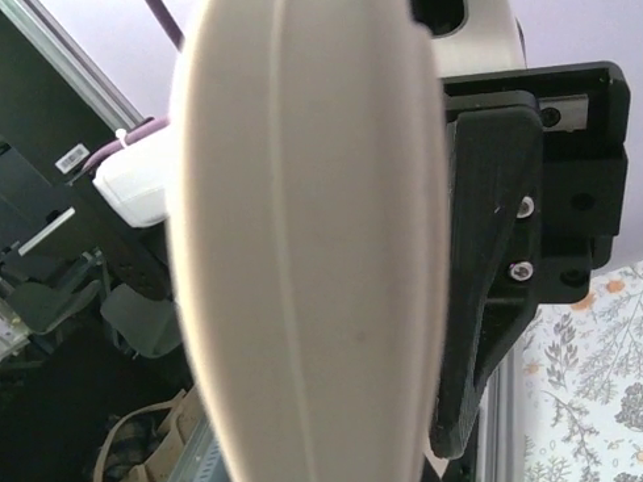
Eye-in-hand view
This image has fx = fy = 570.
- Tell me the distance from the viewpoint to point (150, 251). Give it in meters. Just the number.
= 0.454
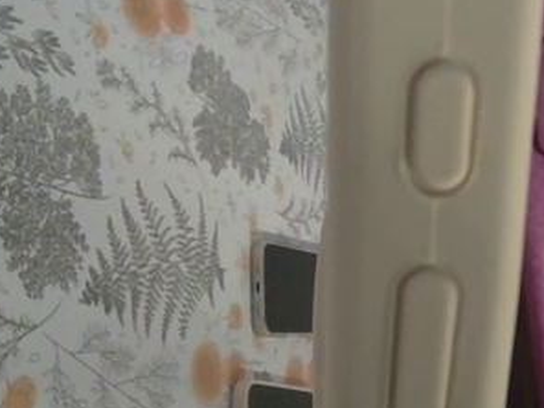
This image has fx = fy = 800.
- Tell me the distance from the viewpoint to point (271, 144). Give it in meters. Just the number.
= 0.662
